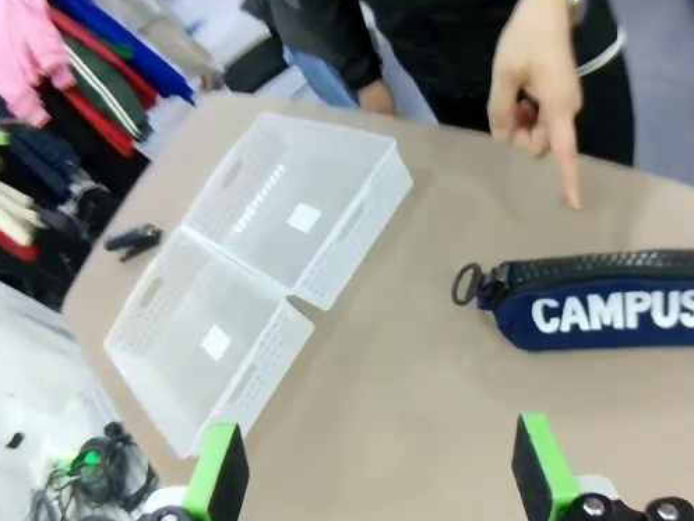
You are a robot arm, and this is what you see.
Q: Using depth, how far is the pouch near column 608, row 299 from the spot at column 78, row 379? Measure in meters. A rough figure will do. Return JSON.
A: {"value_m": 2.19}
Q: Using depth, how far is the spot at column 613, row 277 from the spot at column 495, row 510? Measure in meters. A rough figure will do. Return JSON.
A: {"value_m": 0.22}
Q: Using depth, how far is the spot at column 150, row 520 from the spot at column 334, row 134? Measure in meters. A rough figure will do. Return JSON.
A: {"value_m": 0.60}
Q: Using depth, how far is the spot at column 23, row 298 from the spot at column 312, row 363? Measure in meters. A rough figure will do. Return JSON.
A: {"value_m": 2.22}
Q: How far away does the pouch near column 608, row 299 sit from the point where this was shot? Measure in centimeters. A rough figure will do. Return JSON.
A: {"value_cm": 38}
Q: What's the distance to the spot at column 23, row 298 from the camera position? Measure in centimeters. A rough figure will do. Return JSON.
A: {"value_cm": 215}
